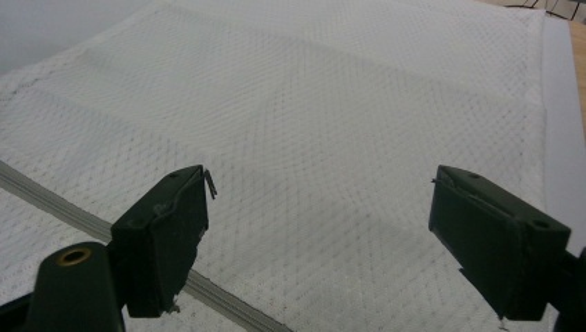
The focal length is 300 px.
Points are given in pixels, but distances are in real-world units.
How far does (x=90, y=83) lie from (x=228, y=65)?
11.2 cm

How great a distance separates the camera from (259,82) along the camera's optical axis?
249mm

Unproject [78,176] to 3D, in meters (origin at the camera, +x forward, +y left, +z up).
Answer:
(0.186, 0.134, -0.007)

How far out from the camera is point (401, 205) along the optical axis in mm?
184

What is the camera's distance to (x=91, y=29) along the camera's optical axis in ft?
0.973

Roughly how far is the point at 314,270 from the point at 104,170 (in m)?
0.143

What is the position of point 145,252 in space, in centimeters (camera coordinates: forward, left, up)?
(6.6, 3.2, -1.9)

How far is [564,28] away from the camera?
337mm

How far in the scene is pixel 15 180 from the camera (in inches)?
7.22

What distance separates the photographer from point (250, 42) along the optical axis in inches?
11.30

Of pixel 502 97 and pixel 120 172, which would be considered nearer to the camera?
pixel 120 172

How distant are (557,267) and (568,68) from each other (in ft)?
1.063

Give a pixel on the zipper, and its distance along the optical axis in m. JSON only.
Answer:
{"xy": [42, 192], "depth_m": 0.178}

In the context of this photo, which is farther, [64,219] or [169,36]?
[169,36]

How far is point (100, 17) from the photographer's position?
0.313m

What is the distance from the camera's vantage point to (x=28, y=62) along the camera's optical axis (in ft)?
0.853

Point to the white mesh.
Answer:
[332, 139]

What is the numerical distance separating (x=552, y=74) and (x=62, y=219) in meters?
0.402

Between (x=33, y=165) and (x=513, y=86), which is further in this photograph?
(x=513, y=86)
